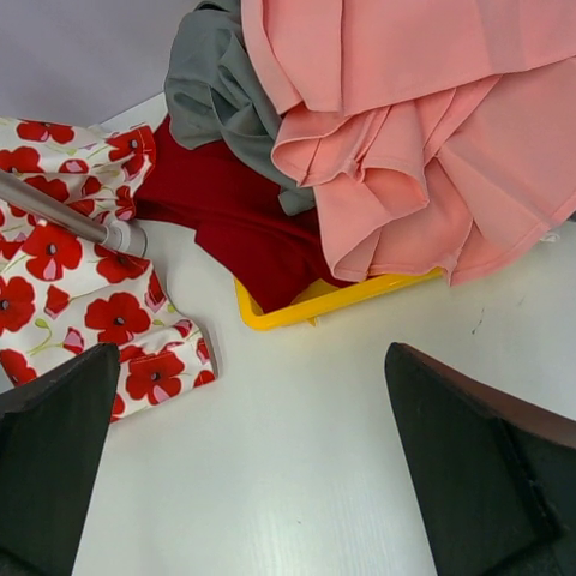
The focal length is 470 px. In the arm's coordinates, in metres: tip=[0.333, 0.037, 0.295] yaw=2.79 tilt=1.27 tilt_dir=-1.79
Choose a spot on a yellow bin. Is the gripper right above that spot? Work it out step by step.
Yellow bin: at (381, 285)
Spot straight below the gripper: (392, 427)
Offset right in the image: about 0.012 m (measured in the arm's xy plane; from this camera angle, the point appears left of the landing spot)
Offset up in the image: about 0.102 m
Image right, in the arm's axes = (cos(yaw), sin(yaw)) = (cos(2.79), sin(2.79)) = (-0.939, 0.344)
Image up, in the arm's axes = (-sin(yaw), cos(yaw)) = (-0.344, -0.939)
Move = offset right * image right + offset up * image up = 0.012 * (-0.939, 0.344) + 0.102 * (-0.344, -0.939) = (-0.046, -0.092) m
Goal = tip + move = (0.333, 0.037) + (-0.046, -0.092) = (0.287, -0.055) m
Distance to move = sqrt((-0.046)^2 + (-0.092)^2) = 0.103 m
Lined up (within 0.02 m)? 0.103 >= 0.02, so no
